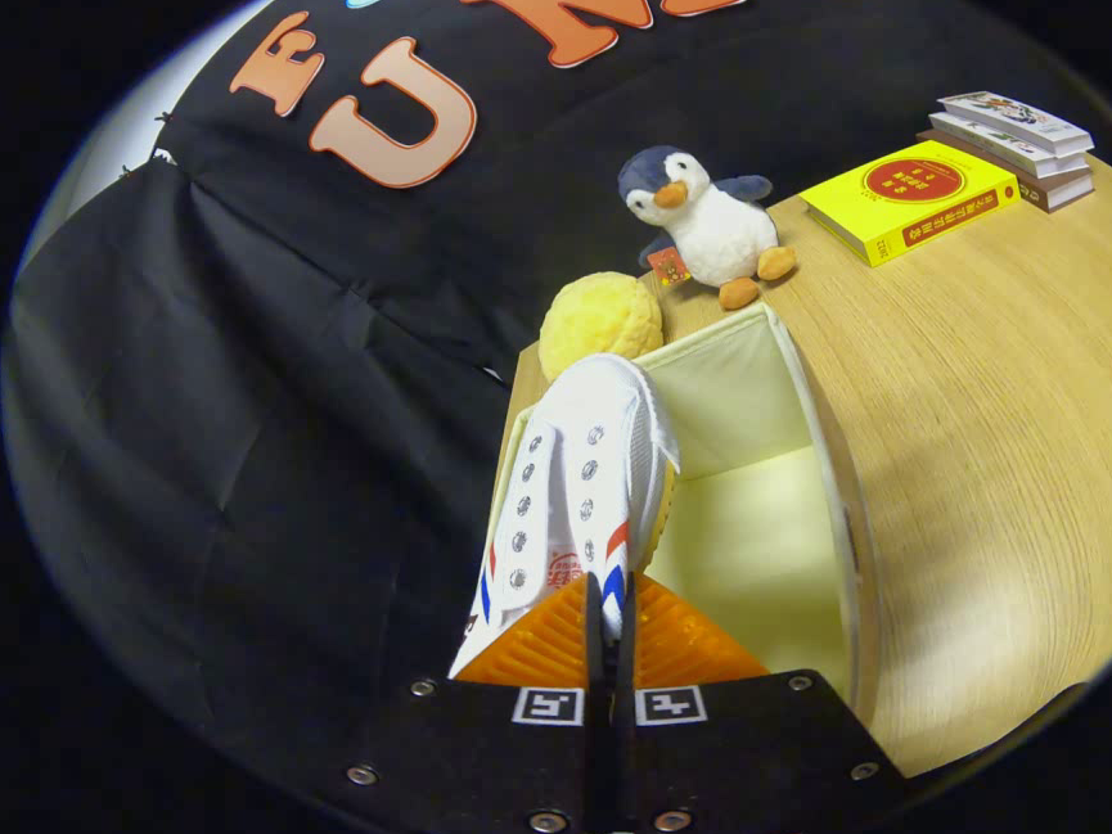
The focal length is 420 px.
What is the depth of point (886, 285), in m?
0.34
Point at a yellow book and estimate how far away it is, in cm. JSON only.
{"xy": [900, 199], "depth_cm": 33.7}
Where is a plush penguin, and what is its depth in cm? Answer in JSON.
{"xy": [724, 235], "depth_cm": 41.0}
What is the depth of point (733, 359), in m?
0.23
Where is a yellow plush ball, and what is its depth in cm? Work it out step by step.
Location: (603, 319)
Opposite edges: (540, 336), (657, 303)
Span in pixels = √((657 - 540)² + (336 - 303)²) = 122 px
Actual span ≈ 14.2 cm
Distance from the camera = focal length · actual span / span in pixels = 420 · 14.2 / 122 = 48.9 cm
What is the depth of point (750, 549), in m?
0.28
